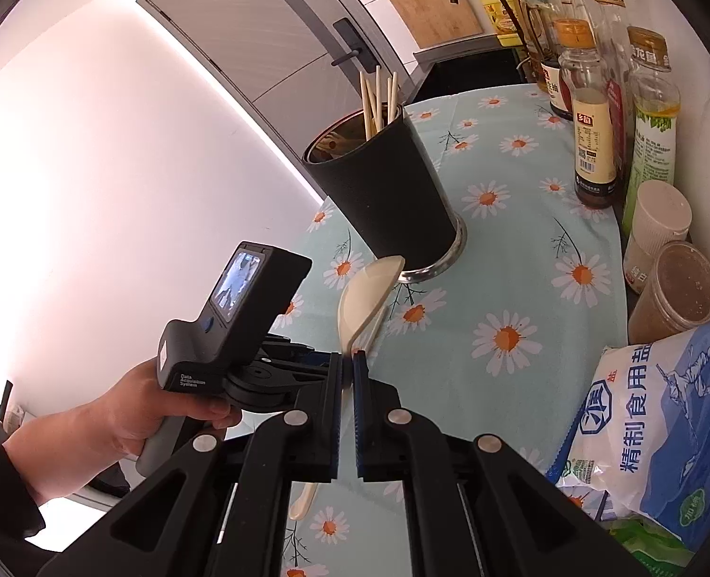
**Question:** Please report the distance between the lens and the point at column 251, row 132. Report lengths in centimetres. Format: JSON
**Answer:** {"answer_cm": 145.6}

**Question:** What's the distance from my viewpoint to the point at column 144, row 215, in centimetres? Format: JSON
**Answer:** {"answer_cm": 107.9}

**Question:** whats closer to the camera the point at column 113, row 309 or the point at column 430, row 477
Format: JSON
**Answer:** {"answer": "point at column 430, row 477"}

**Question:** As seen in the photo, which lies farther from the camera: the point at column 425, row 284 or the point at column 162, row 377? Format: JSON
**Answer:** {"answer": "point at column 425, row 284"}

